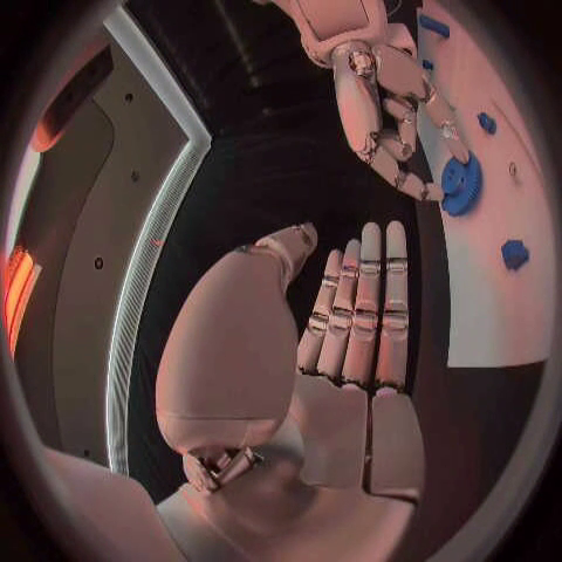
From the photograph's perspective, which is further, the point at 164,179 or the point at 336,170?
the point at 164,179

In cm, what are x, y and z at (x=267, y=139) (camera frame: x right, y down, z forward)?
(-12.3, -83.0, 98.7)

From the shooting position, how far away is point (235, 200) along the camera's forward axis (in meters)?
0.885

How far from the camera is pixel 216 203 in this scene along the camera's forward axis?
37.41 inches

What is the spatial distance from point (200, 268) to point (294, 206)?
0.573m

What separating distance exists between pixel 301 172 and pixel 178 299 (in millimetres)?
908

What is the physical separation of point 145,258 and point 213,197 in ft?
2.119

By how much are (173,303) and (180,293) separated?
0.254 ft

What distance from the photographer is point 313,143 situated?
0.813m

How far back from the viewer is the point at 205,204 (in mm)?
994

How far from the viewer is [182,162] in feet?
3.570

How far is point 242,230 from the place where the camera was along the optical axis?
2.600 feet

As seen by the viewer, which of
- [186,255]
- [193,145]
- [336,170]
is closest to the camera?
[336,170]

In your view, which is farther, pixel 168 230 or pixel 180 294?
pixel 168 230

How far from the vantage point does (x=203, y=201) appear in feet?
3.333

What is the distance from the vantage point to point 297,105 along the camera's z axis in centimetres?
98.8

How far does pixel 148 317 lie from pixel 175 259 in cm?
40.8

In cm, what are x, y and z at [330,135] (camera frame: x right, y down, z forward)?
(28.2, -71.0, 78.5)

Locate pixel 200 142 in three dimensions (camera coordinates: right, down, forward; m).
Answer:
(-0.830, -1.105, 1.215)

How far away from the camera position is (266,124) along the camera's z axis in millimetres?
1070

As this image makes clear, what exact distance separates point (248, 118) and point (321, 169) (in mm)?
1053

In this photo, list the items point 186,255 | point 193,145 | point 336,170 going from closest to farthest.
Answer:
point 336,170, point 186,255, point 193,145

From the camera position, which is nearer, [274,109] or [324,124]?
[324,124]
